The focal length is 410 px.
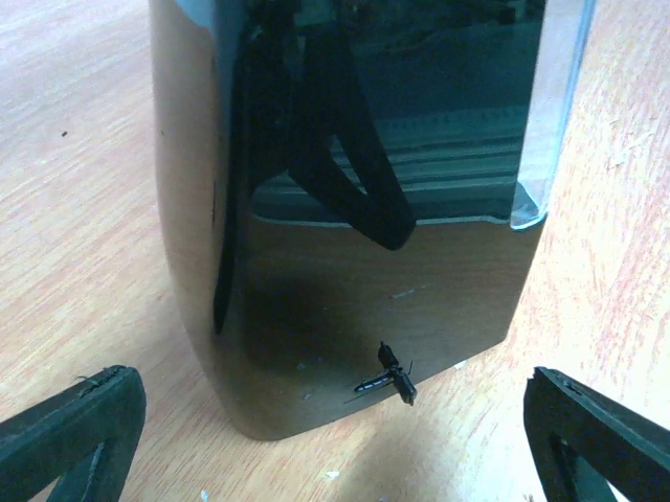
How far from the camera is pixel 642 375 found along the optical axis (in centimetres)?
14.8

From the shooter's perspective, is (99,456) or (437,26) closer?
(437,26)

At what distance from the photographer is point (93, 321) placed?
6.38 inches

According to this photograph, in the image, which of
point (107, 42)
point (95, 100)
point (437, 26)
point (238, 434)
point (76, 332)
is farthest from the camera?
point (107, 42)

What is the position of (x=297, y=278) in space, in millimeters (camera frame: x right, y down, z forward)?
(-7, 6, 82)

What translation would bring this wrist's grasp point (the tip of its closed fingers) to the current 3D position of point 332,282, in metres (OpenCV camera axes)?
(-0.001, -0.026, -0.009)

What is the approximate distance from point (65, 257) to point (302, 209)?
0.519 ft

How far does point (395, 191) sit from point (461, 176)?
1.4 cm

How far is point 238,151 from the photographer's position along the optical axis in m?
0.062

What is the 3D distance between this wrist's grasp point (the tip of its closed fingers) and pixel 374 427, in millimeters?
52

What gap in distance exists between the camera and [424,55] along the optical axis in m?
0.062

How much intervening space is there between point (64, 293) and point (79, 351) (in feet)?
0.100

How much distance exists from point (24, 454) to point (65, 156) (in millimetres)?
208

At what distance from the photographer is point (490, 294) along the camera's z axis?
0.385ft

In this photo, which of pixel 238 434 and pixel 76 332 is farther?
pixel 76 332

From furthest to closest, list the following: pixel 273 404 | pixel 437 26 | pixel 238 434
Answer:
pixel 238 434 → pixel 273 404 → pixel 437 26

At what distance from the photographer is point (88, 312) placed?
0.540 ft

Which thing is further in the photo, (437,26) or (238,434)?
(238,434)

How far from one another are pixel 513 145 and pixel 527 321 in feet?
0.345

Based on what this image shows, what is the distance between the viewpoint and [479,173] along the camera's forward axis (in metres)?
0.081

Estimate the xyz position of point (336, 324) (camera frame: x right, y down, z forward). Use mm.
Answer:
(1, 18, 97)

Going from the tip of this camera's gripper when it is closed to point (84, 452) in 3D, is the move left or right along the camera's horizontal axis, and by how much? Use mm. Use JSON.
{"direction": "left", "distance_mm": 46}

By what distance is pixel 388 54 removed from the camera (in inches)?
2.36

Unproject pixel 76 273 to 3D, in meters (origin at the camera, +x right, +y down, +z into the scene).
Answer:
(-0.110, 0.011, 0.176)

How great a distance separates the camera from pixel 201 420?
0.139 meters

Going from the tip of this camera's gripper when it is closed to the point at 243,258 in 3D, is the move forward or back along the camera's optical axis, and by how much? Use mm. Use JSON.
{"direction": "back", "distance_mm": 20}
